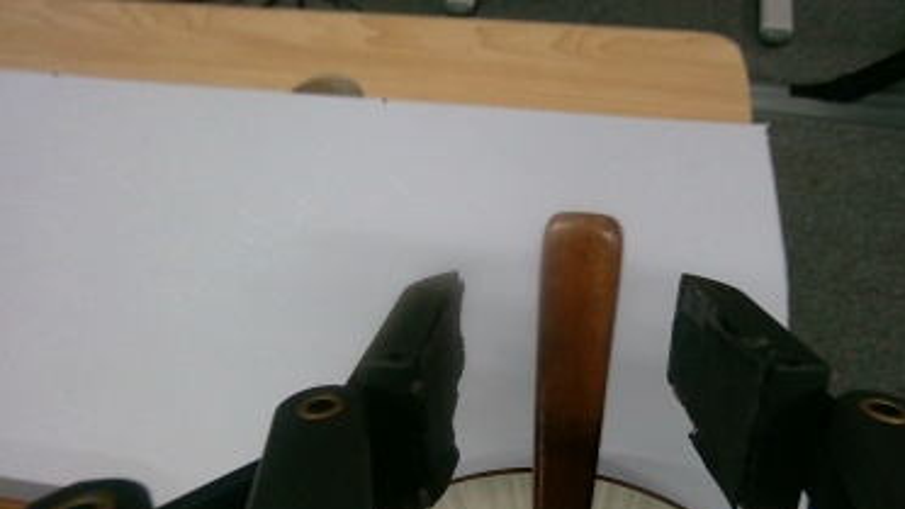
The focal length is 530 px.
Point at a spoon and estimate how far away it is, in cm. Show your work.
Pixel: (577, 366)
Opposite edges: (536, 396), (604, 400)
Span in pixels = sqrt((604 - 536)^2 + (400 - 396)^2) = 68 px
Physical span: about 1.1 cm
Distance from the camera = focal length * physical span / span in pixels = 530 * 1.1 / 68 = 8.6 cm
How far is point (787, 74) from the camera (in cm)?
121.6
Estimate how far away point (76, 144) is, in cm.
28.5
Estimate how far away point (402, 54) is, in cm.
34.0
